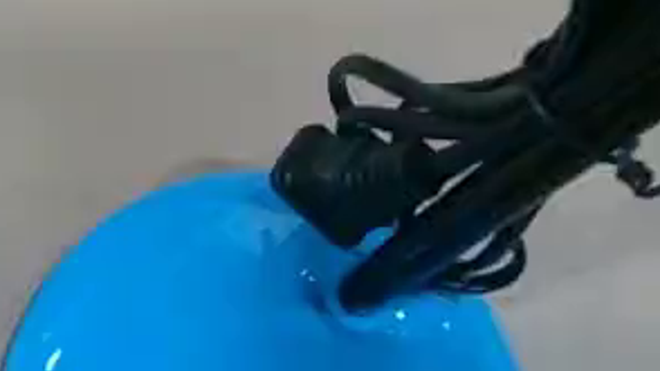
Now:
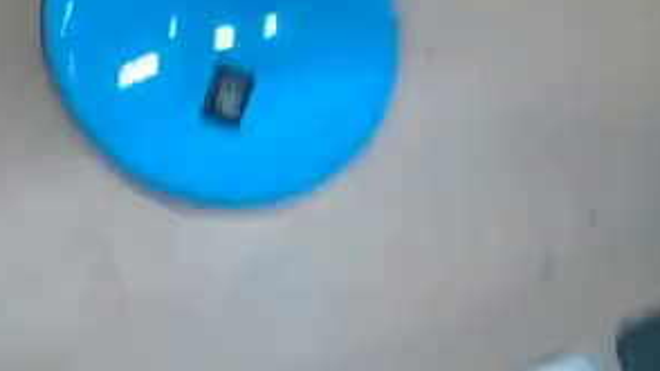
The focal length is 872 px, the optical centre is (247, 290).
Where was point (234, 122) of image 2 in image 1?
out of view
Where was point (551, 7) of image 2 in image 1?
out of view
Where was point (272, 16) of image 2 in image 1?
out of view
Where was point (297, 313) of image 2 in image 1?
out of view
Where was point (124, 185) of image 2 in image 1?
out of view
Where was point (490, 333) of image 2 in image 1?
out of view
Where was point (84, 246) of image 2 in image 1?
out of view
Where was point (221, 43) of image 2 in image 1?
out of view
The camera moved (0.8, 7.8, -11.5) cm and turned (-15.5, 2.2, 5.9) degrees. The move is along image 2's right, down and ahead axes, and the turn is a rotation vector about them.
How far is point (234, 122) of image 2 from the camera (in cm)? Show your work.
Match in image 1: out of view, so can't triangulate
Estimated depth ≈ 30.6 cm
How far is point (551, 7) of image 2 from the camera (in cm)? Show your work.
Match in image 1: out of view, so can't triangulate
Estimated depth ≈ 38.6 cm
